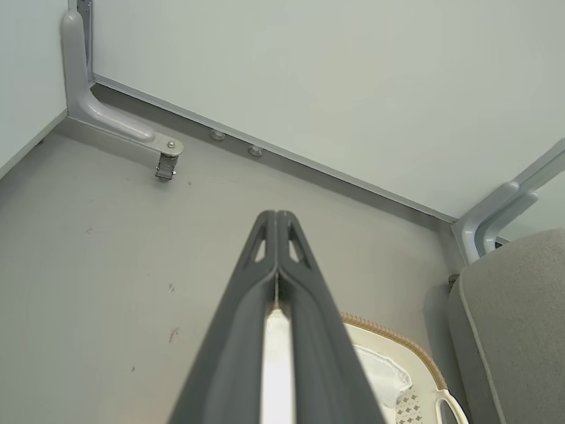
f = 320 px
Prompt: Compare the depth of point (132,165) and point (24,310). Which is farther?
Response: point (132,165)

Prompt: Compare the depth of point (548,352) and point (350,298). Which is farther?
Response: point (350,298)

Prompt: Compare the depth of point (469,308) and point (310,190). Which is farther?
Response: point (310,190)

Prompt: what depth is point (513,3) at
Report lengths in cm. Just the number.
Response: 49.2

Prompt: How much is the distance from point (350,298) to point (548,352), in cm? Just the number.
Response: 30.7

